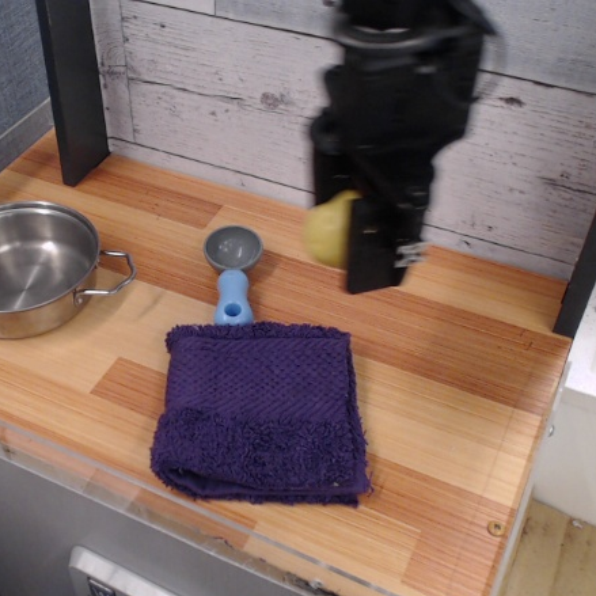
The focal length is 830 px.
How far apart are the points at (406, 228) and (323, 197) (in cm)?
7.6
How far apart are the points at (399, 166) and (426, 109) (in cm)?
2.5
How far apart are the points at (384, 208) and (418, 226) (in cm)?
1.5
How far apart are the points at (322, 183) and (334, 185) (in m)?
0.006
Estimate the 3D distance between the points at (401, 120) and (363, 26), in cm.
3.9
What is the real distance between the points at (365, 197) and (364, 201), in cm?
0.2
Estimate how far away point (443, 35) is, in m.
0.294
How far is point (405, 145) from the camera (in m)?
0.321
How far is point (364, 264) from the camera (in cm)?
33.9
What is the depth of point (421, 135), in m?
0.323
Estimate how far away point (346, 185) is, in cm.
37.8
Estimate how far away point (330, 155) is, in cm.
36.4
